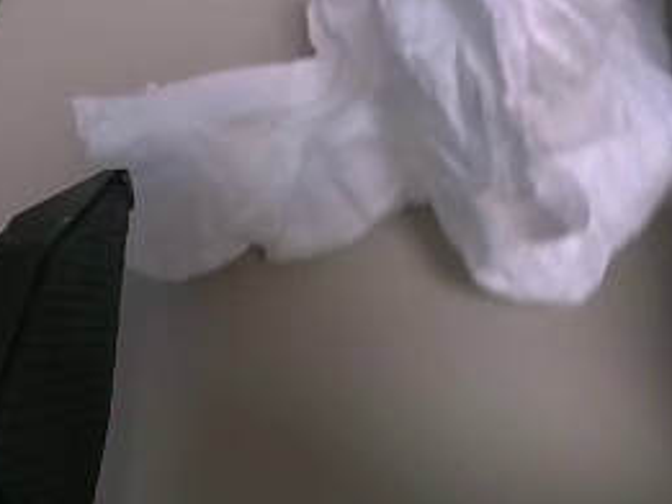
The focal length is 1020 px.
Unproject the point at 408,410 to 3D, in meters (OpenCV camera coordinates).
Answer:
(0.009, 0.019, 0.122)

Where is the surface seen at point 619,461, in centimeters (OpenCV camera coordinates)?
(3.2, 2.3, 11.6)

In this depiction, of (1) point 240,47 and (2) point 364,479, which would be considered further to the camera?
(1) point 240,47

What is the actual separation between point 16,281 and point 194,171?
38mm

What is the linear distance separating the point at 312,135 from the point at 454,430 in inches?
1.59

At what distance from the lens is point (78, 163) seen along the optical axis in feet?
0.48

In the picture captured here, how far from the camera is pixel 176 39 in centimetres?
15.3

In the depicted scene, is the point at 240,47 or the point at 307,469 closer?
the point at 307,469

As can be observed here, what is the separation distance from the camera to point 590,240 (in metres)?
0.12

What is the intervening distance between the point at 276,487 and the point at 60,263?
0.123 feet

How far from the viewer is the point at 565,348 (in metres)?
0.12

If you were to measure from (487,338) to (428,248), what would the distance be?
0.01 metres

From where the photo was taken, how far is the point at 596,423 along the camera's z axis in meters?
0.12

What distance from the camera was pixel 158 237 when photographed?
134mm

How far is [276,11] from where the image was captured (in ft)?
0.50

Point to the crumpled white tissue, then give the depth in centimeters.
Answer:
(495, 75), 11.1 centimeters

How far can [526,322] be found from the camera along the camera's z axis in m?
0.12

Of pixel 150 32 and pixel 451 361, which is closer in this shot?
pixel 451 361
